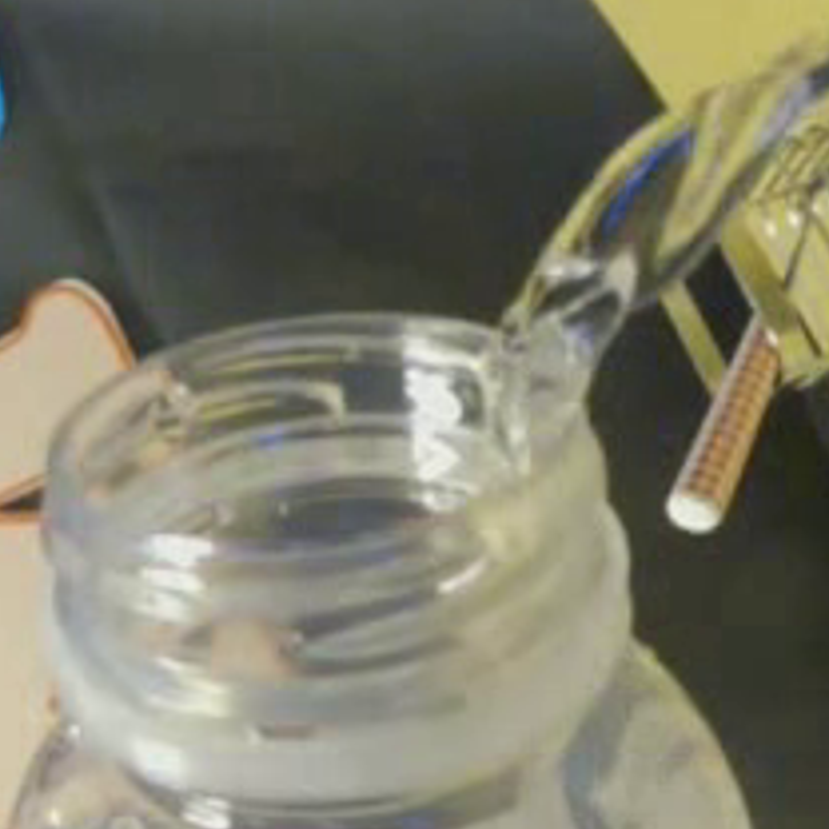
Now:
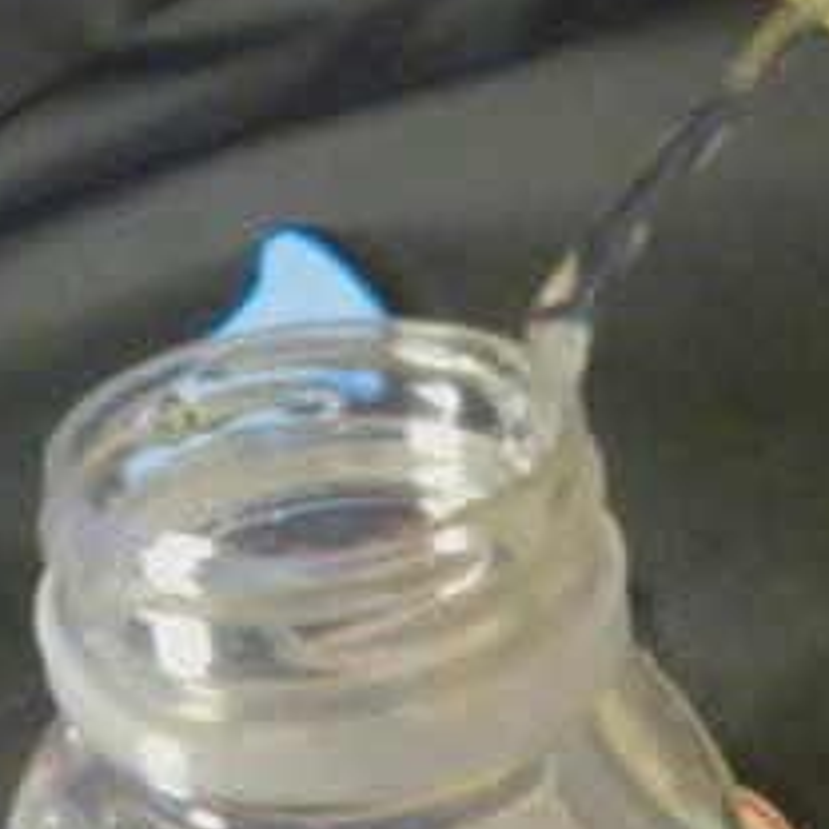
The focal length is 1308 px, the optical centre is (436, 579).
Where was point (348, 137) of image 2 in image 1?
out of view
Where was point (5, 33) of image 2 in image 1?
out of view
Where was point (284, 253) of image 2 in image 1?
out of view
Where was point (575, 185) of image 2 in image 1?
out of view
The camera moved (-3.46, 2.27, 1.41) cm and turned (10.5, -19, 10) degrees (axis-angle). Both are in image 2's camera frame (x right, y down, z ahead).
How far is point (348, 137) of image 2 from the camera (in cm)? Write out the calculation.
Match in image 1: out of view, so can't triangulate
Depth: about 97.4 cm
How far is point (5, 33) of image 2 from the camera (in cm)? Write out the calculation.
Match in image 1: out of view, so can't triangulate
Depth: about 109.2 cm
